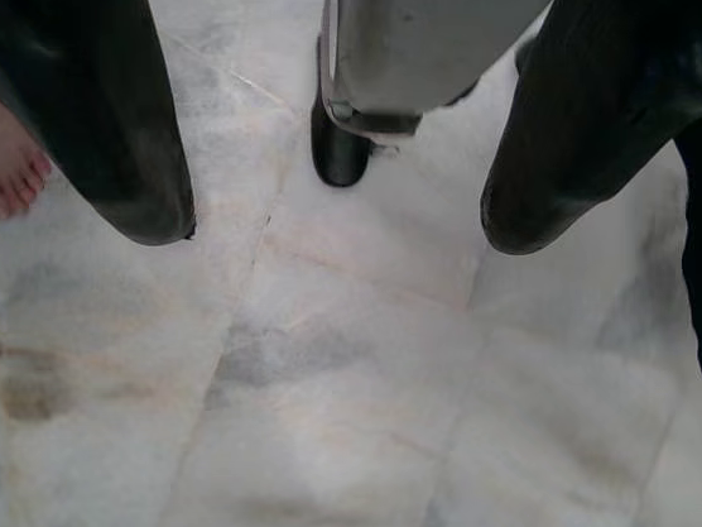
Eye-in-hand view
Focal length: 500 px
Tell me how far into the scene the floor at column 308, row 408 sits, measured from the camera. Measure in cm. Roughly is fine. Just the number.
64
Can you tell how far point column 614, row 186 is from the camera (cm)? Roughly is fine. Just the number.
9
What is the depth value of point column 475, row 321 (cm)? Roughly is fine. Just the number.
66
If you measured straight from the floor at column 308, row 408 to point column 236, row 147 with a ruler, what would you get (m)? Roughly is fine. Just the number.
0.34
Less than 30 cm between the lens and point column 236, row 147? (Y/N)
N.
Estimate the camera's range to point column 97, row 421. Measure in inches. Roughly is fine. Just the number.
24
